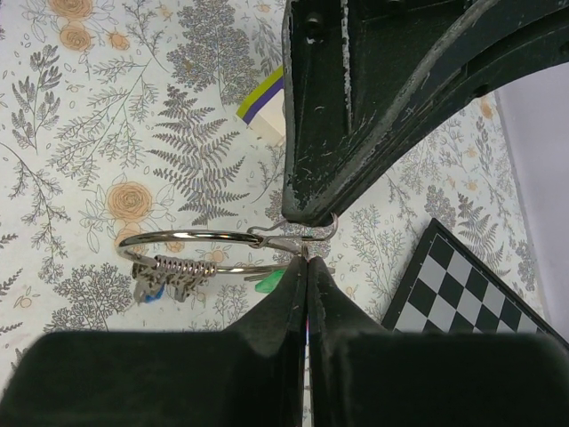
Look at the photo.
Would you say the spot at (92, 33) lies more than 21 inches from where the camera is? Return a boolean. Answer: false
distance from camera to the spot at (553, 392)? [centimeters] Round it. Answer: 3 centimeters
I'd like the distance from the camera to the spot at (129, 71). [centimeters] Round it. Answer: 41 centimeters
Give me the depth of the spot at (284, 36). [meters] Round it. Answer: 0.14 meters
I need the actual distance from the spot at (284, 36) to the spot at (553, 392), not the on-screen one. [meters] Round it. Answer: 0.14 meters
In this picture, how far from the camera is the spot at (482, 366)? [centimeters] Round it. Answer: 3 centimeters
